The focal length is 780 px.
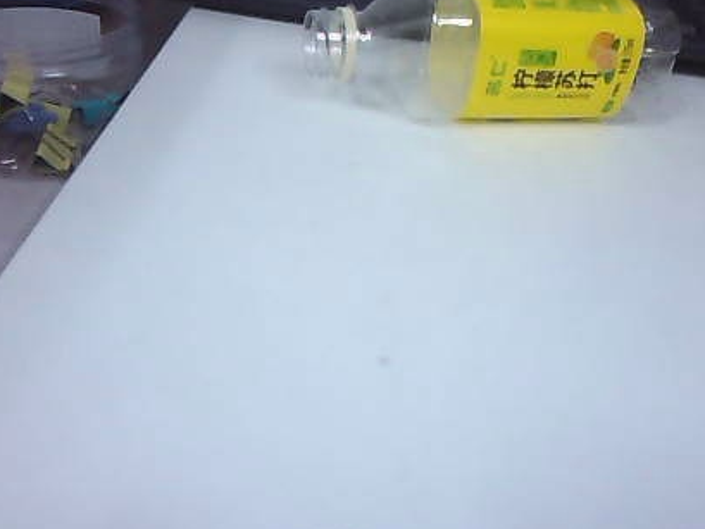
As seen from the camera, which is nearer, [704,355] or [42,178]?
[704,355]

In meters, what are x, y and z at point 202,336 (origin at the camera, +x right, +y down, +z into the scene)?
(-0.045, 0.022, 0.240)

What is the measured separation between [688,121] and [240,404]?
0.293 meters

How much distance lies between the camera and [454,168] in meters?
0.335

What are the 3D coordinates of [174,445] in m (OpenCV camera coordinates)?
(-0.046, 0.047, 0.209)

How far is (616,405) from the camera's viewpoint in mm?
233

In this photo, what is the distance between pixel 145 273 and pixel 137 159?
0.071m

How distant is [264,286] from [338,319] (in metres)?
0.028

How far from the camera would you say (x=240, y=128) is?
341 millimetres

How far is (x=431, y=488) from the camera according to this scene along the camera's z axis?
20.5 centimetres

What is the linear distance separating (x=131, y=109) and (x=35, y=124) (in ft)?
0.167

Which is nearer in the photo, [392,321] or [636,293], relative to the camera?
[392,321]

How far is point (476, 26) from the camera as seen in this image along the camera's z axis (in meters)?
0.331

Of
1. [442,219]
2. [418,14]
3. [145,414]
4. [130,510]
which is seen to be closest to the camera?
[130,510]

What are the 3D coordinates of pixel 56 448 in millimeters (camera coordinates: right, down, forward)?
(-74, 46, 206)

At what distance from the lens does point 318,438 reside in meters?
0.215

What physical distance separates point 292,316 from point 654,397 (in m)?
0.116

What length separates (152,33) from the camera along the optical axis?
43.6 cm

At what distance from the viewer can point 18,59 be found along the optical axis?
1.195ft

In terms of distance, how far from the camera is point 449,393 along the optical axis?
0.231m

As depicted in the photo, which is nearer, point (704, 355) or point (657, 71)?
point (704, 355)

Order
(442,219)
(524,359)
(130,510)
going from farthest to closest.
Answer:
(442,219) → (524,359) → (130,510)
